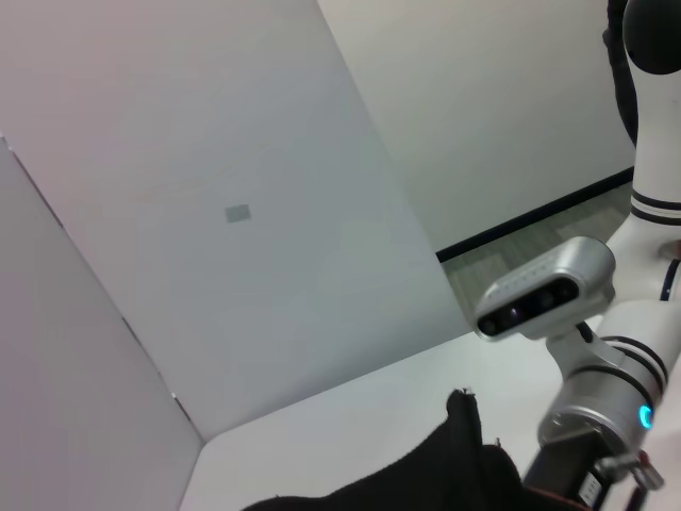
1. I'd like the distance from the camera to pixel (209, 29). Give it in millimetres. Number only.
741
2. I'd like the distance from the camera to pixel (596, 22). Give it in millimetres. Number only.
2351
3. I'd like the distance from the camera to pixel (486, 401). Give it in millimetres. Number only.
680
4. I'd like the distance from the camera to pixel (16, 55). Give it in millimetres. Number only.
740
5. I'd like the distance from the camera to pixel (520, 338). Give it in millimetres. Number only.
756
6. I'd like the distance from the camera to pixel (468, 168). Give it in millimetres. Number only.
2531
